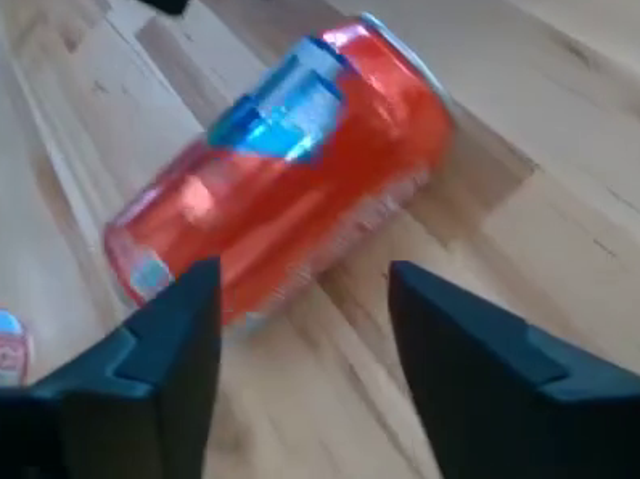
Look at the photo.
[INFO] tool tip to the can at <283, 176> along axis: 5.2 cm.
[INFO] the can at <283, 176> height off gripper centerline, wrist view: 0.5 cm up.
